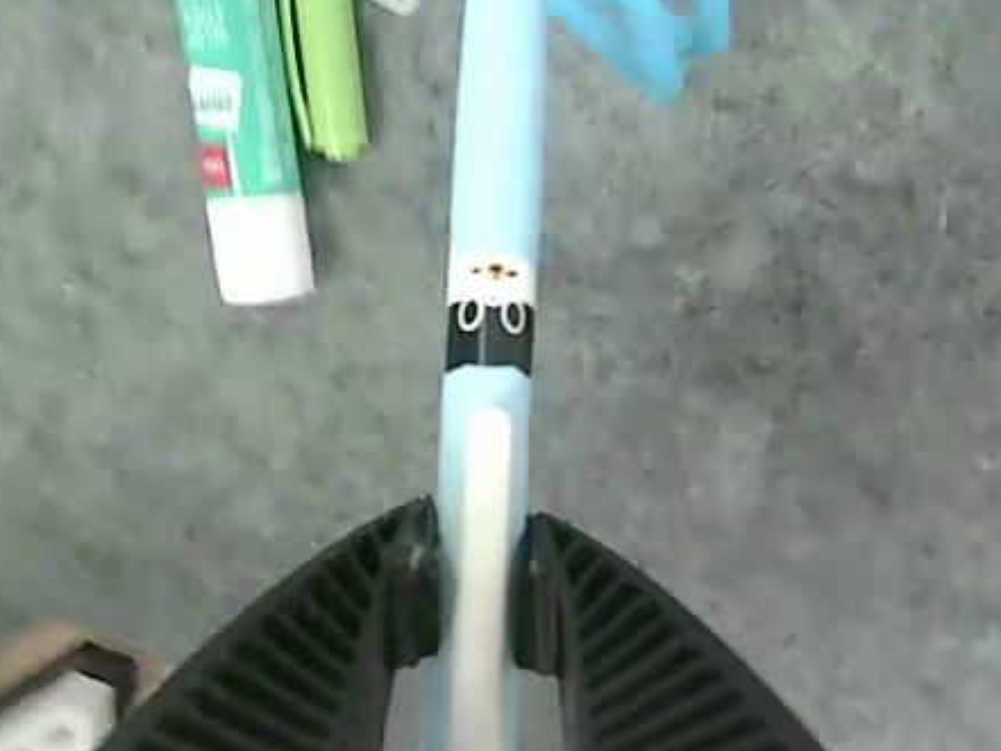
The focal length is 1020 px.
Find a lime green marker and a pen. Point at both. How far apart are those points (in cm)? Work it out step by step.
Lime green marker: pixel (327, 51), depth ≈ 21.9 cm
Pen: pixel (495, 175), depth ≈ 13.7 cm
Difference in the image plane ≈ 5.9 cm
Depth difference = 21.9 - 13.7 = 8.2 cm
Distance = √(difference in the image plane² + depth difference²) = √(5.9² + 8.2²) = 10.1 cm
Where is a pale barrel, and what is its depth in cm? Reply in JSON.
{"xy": [477, 595], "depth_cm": 13.3}
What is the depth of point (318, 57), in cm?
21.8
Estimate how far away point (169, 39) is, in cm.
22.4
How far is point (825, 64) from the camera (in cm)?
24.4
